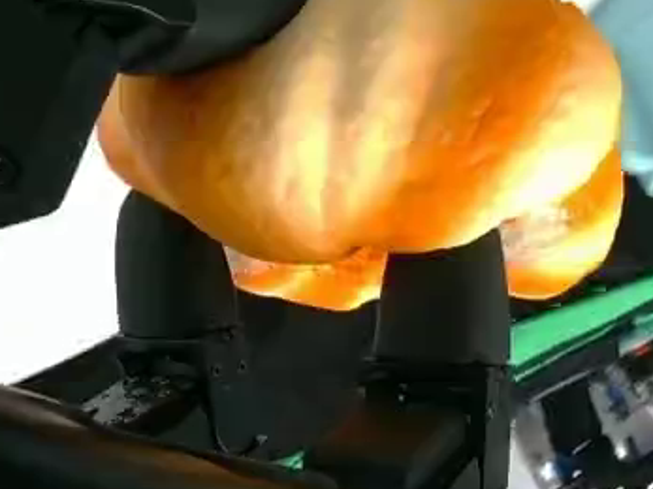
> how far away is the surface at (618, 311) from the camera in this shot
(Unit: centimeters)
Close to 92.1 centimeters.
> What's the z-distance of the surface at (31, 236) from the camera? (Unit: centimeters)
Maybe 34.4 centimeters.
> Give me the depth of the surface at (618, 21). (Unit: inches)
I'd estimate 14.6 inches.
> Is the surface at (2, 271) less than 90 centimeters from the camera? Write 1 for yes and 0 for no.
1
